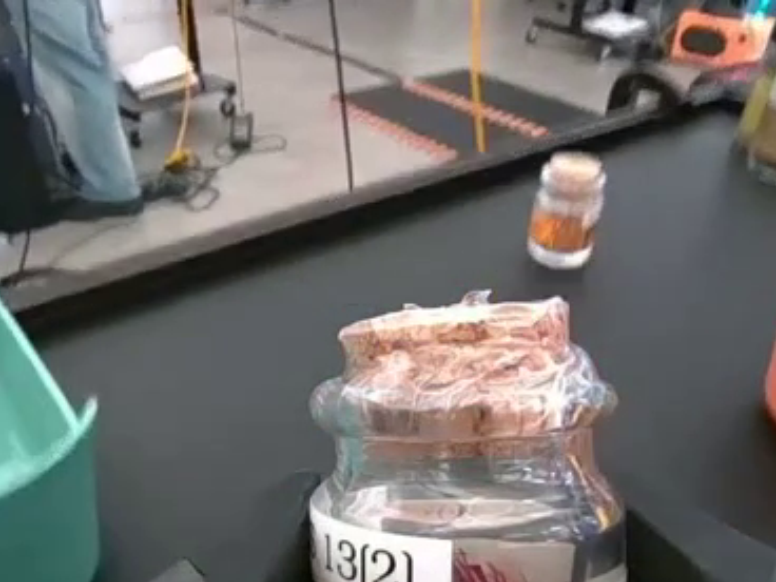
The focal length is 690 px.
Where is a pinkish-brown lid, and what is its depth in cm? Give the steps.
Location: (471, 370)
Endpoints: (342, 375), (586, 358)
Span in the image = √((586 − 342)² + (375 − 358)²) = 245 px
Physical span ≈ 2.9 cm
Distance from the camera = focal length × physical span ÷ span in the image = 690 × 2.9 ÷ 245 = 8.2 cm
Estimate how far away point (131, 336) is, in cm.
35.1
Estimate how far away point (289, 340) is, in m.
0.355
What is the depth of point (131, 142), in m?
2.825
